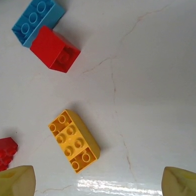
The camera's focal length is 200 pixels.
Align with the yellow lego @ (73, 140): left or right? -> left
Along the line the hand is pointing, how far ahead of the fingertips does the yellow lego @ (73, 140) lie? Answer in meters. Number only. -> 0.100
